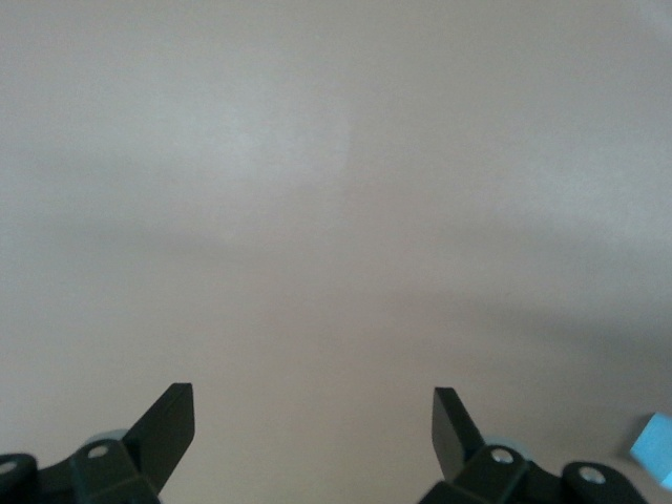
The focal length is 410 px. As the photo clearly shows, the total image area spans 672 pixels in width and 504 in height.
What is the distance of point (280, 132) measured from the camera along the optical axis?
50.5 centimetres

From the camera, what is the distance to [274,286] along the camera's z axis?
54.2 centimetres

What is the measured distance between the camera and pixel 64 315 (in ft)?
1.943

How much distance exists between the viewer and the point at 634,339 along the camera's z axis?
49.2 centimetres

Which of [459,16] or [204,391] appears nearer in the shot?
[459,16]

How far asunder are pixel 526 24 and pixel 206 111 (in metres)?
0.389

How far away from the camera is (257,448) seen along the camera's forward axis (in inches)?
23.16

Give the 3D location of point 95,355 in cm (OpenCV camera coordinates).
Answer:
(-36.1, 14.6, 59.7)

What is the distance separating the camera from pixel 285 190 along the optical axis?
51.7cm

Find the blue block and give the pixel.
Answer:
(656,449)

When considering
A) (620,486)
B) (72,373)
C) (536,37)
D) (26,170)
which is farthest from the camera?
(72,373)

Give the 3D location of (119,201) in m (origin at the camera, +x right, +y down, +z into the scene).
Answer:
(-0.299, -0.075, 0.550)

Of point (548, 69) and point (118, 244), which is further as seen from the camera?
point (118, 244)

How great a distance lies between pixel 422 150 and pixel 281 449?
1.492ft

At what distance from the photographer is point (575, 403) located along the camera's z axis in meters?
0.515

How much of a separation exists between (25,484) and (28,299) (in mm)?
628

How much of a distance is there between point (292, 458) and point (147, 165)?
45.4 cm

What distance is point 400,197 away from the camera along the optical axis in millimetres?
500
